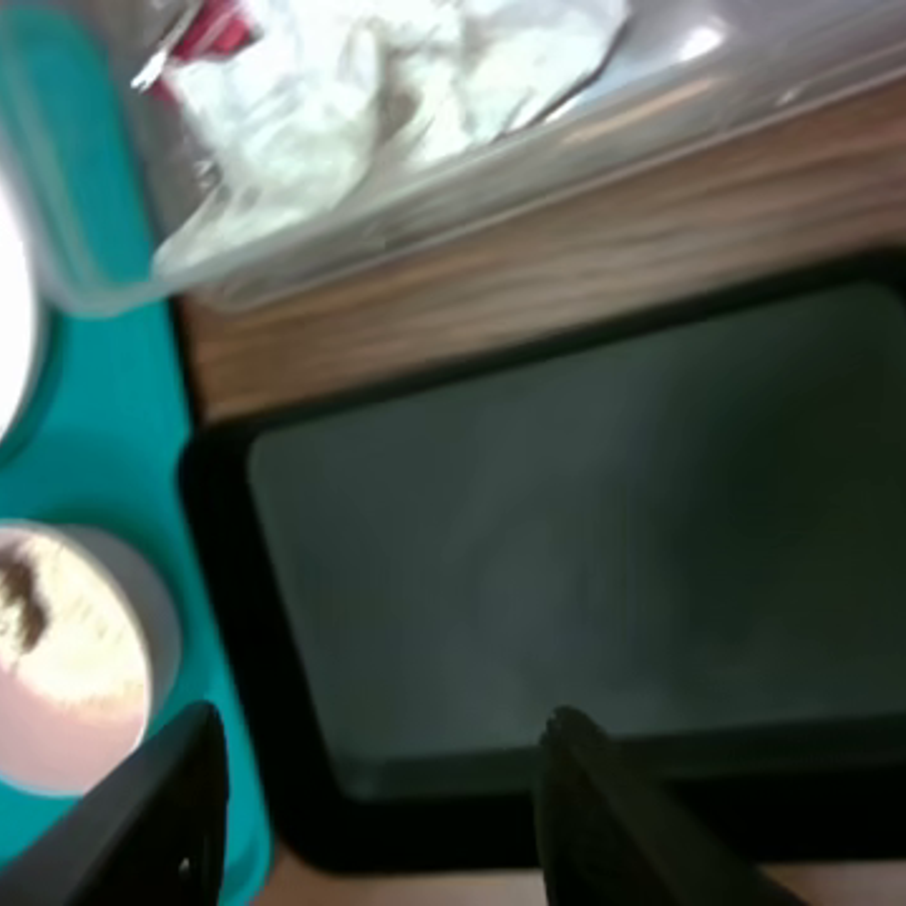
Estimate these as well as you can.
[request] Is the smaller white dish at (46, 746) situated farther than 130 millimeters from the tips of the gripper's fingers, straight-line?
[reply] Yes
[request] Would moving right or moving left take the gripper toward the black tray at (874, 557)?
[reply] Right
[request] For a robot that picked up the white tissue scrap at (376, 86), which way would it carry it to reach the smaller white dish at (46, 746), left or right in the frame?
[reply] Left
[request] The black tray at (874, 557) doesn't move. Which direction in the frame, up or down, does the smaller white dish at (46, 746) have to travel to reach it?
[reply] Up
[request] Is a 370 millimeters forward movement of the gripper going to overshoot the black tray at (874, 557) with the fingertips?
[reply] Yes
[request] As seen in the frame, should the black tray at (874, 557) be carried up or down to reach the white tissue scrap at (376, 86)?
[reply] Up
